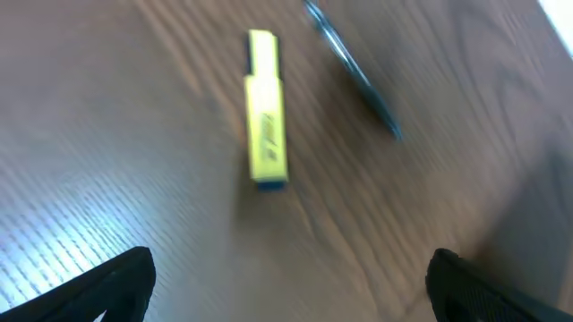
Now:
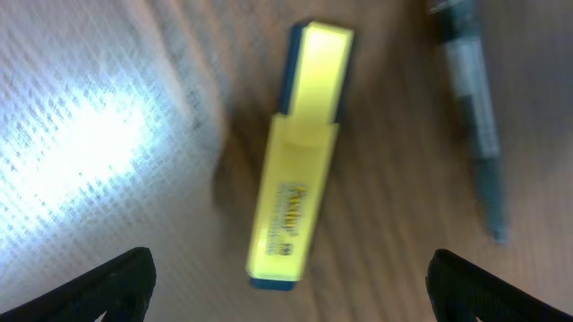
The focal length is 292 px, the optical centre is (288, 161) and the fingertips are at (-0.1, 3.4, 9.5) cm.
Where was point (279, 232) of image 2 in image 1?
[264, 143]
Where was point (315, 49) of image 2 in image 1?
[259, 41]
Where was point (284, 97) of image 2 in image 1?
[249, 68]
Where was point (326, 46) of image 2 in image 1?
[264, 39]
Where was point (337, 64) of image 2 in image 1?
[272, 46]
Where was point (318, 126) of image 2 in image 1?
[270, 78]
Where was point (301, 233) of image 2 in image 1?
[278, 144]
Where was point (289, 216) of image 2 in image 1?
[268, 132]
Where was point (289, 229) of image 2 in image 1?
[270, 141]
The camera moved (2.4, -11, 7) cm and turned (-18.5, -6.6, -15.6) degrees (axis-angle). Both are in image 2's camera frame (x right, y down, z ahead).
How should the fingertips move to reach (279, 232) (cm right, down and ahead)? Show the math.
In image 1: (264, 143)
Lens distortion: small
Without the rotation = (264, 143) rotated by (18.5, 6.6, 15.6) degrees = (317, 42)
Disparity in y = 42 - 232 = -190 px
Pixels from centre = 42 - 161 = -119 px
Depth = (focal length * move down - pixels from centre * move ahead) / disparity = (292 * (-11) - (-119) * 7) / (-190) = (-3212 - (-833)) / (-190) = -2379 / (-190) = 12.5 cm
Right of the camera = (x - centre x) * depth / focal length = (279 - 288) * 12.5 / 292 = -0.4 cm
Down from the camera = (y - centre y) * depth / focal length = (232 - 161) * 12.5 / 292 = 3.0 cm
Offset = (right, down, depth) - fingertips = (-0.4, 3.0, 12.5) - (-0.1, 3.4, 9.5) = (-0.3, -0.4, 3.0) cm
Between the fingers? no
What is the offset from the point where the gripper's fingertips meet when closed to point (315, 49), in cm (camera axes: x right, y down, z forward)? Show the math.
In image 1: (259, 41)
Lens distortion: small
Without the rotation = (259, 41) rotated by (18.5, 6.6, 15.6) degrees = (346, -90)
Disparity in y = -90 - 49 = -139 px
Pixels from centre = -90 - 161 = -251 px
Depth = (focal length * move down - pixels from centre * move ahead) / disparity = (292 * (-11) - (-251) * 7) / (-139) = (-3212 - (-1757)) / (-139) = -1455 / (-139) = 10.5 cm
Right of the camera = (x - centre x) * depth / focal length = (315 - 288) * 10.5 / 292 = 1.0 cm
Down from the camera = (y - centre y) * depth / focal length = (49 - 161) * 10.5 / 292 = -4.0 cm
Offset = (right, down, depth) - fingertips = (1.0, -4.0, 10.5) - (-0.1, 3.4, 9.5) = (1.1, -7.4, 1.0) cm
Between the fingers? no
